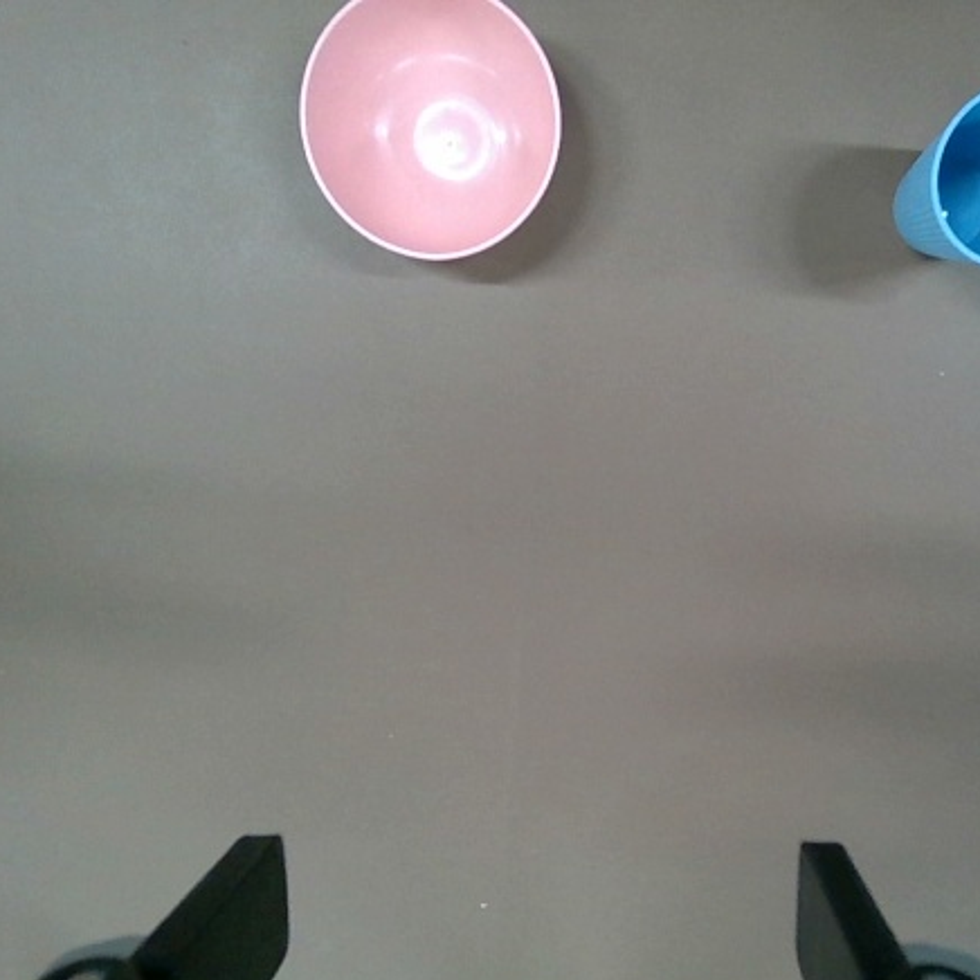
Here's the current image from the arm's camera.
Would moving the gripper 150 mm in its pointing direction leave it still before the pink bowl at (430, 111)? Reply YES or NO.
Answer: YES
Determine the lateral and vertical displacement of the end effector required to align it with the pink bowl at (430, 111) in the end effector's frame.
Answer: 8.5 cm left and 26.2 cm up
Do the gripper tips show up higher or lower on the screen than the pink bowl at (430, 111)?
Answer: lower
